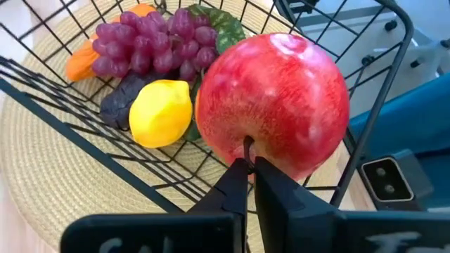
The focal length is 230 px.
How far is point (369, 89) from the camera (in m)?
1.33
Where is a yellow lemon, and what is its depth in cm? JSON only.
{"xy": [162, 106], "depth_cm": 19.3}
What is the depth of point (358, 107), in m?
1.27
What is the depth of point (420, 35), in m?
1.51
